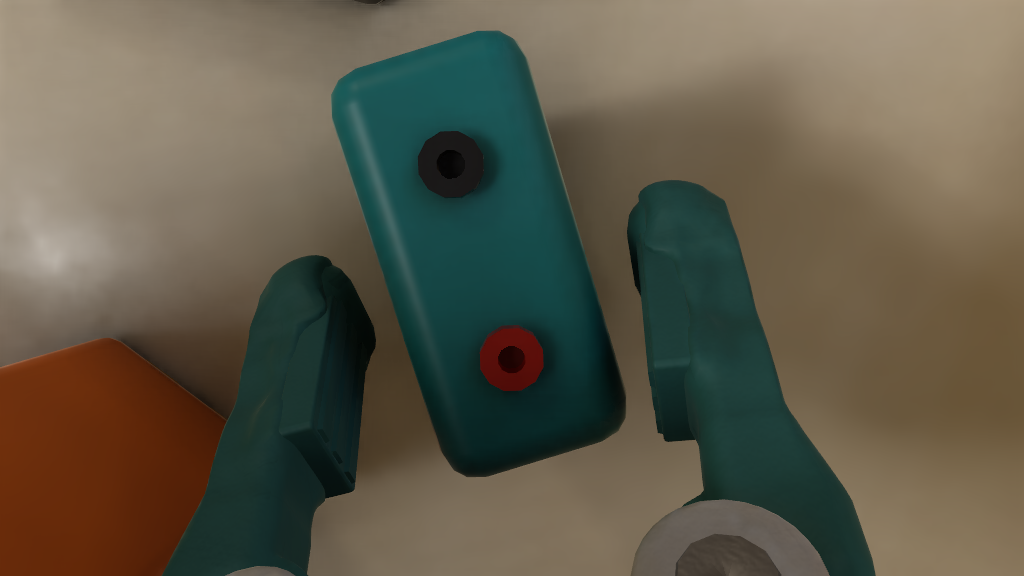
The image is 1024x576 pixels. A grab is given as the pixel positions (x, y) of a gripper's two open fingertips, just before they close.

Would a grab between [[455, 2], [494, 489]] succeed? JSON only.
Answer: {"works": true}

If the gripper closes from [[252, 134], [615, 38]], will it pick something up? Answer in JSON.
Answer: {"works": true}

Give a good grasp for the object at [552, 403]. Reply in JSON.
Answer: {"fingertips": [[348, 296], [622, 210]]}

